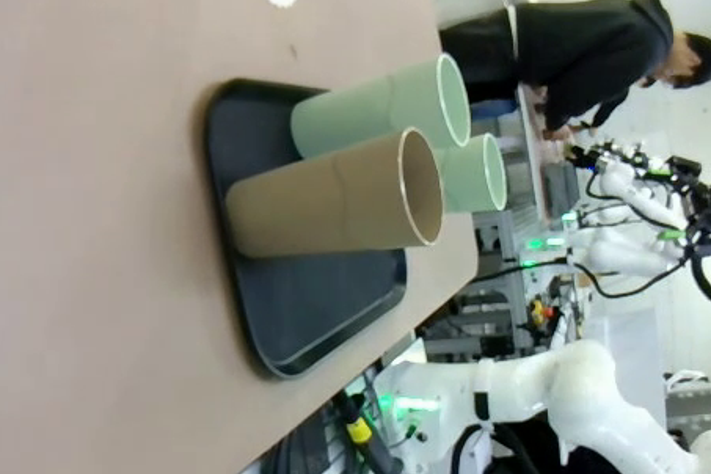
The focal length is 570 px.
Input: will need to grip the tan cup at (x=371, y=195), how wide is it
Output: about 6.9 centimetres
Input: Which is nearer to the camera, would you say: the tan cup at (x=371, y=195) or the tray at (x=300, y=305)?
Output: the tan cup
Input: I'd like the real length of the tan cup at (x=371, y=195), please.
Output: about 16.4 centimetres
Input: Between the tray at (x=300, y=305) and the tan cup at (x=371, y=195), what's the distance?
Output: about 18.5 centimetres
